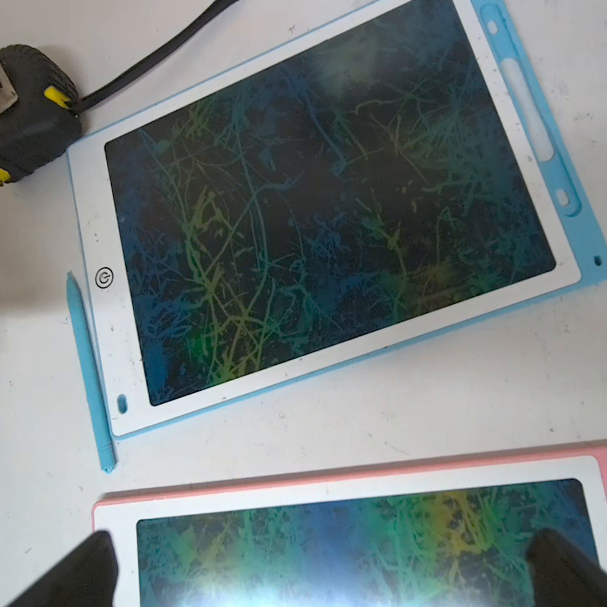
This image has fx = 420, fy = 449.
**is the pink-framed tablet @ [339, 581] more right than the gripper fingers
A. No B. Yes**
B

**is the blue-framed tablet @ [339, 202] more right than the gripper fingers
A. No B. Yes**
B

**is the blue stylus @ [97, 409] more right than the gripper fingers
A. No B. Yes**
A

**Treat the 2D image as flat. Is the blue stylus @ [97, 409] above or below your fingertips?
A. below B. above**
B

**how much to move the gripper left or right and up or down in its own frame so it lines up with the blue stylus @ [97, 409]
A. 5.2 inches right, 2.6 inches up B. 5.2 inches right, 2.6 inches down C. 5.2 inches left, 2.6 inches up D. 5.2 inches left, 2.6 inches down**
D

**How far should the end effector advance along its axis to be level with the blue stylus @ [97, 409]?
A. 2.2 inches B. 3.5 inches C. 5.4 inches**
C

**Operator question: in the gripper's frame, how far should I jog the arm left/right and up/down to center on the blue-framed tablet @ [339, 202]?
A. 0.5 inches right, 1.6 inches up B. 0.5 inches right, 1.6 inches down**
A

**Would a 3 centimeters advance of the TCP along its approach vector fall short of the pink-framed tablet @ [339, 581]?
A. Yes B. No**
A

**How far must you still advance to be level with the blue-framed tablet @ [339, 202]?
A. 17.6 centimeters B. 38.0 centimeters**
A

